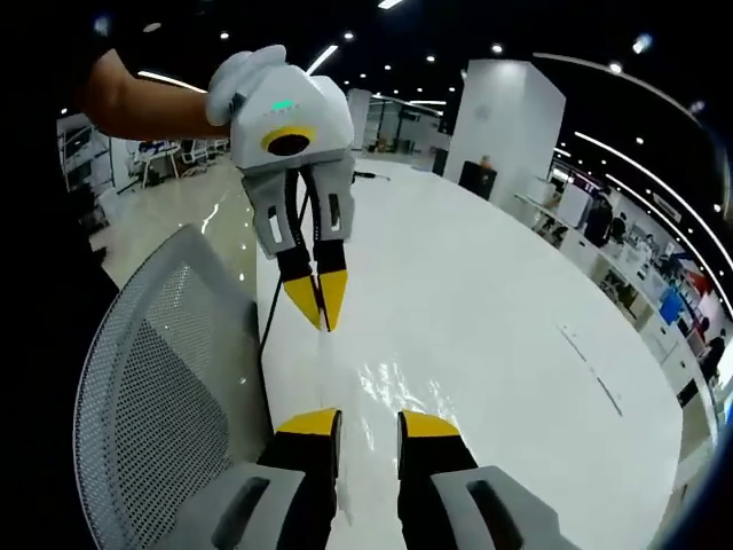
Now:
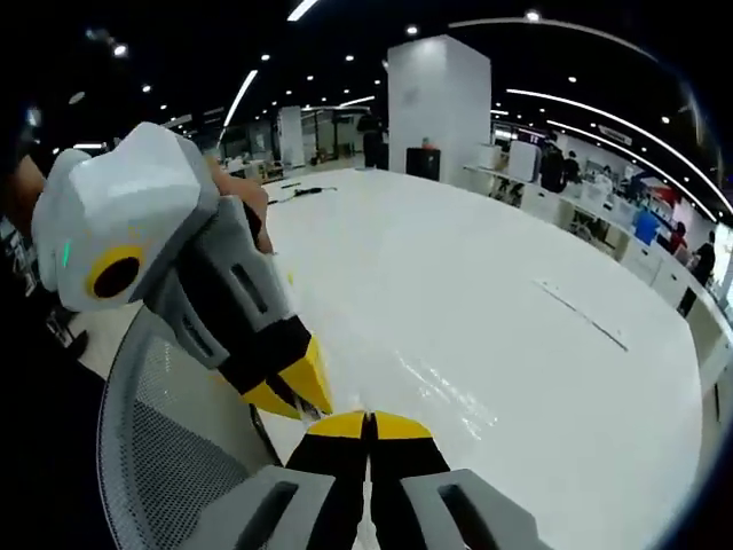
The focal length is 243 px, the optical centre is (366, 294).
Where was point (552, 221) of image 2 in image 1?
[586, 272]
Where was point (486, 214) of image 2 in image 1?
[526, 246]
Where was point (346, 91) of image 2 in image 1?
[419, 89]
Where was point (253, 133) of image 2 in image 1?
hidden
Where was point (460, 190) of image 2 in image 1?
[507, 216]
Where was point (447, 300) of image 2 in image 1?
[471, 314]
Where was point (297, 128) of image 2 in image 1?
[363, 112]
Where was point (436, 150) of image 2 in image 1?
[493, 171]
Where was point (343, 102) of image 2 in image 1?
[413, 99]
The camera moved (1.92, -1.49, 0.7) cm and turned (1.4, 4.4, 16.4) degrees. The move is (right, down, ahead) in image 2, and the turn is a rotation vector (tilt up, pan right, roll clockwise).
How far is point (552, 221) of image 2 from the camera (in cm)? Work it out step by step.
In image 1: (586, 272)
Lens distortion: too large to triangulate
Depth ≈ 155.8 cm
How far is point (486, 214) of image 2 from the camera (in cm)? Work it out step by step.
In image 1: (526, 246)
Lens distortion: too large to triangulate
Depth ≈ 82.5 cm
